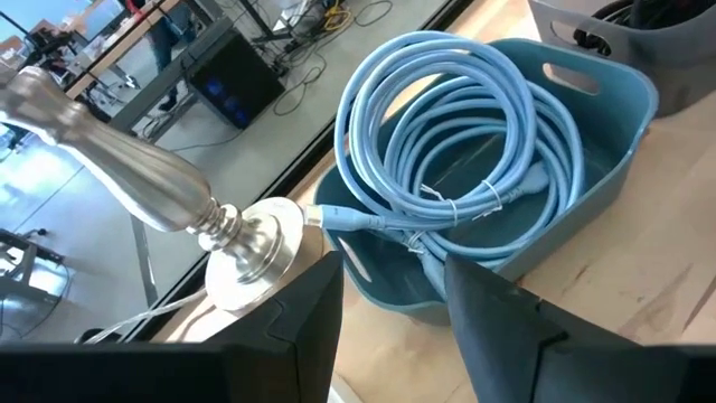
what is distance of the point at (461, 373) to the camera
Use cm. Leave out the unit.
23.4
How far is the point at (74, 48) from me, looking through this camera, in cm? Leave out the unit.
248.2
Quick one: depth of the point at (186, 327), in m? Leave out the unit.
0.396
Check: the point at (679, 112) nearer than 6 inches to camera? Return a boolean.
False
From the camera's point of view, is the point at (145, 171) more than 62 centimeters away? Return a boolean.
False
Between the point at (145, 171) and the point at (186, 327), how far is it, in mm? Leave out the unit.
209
